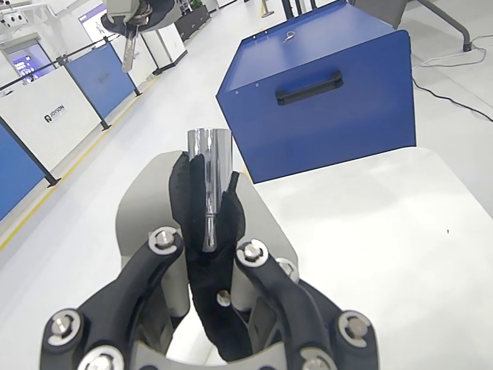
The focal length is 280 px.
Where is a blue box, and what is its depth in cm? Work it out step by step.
Position in the image: (319, 90)
Edge pixels: (222, 110), (410, 65)
Size in the image = √((410 − 222)² + (110 − 65)²) = 193 px
True size ≈ 40.7 cm
Depth = focal length × true size ÷ size in the image = 280 × 40.7 ÷ 193 = 59.0 cm
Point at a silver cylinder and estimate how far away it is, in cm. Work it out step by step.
Position in the image: (211, 144)
Edge pixels: (209, 128), (212, 251)
Size in the image = √((212 − 209)² + (251 − 128)²) = 123 px
True size ≈ 5.1 cm
Depth = focal length × true size ÷ size in the image = 280 × 5.1 ÷ 123 = 11.6 cm
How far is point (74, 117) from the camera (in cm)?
384.9
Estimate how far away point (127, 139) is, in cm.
356.3
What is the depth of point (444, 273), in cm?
36.2
